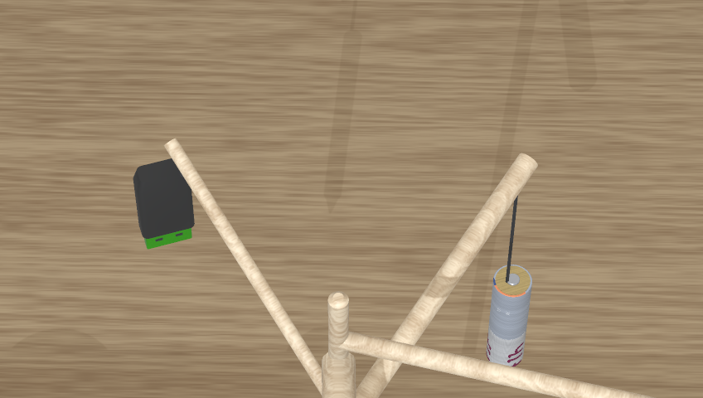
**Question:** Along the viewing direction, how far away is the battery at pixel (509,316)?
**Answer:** Looking through the camera, the battery at pixel (509,316) is about 1.09 metres away.

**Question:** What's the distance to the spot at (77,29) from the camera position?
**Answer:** Measured from the camera, the spot at (77,29) is 2.38 metres away.

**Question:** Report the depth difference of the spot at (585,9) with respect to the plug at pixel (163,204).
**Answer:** The spot at (585,9) is farther from the camera than the plug at pixel (163,204) by 1.42 metres.

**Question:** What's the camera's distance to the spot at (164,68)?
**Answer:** The spot at (164,68) has a depth from the camera of 2.35 metres.

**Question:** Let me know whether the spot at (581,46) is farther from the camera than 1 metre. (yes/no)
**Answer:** yes

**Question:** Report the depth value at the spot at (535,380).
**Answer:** Relative to the camera, the spot at (535,380) sits at a depth of 0.89 metres.

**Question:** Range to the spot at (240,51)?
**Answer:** The camera is separated from the spot at (240,51) by 2.37 metres.

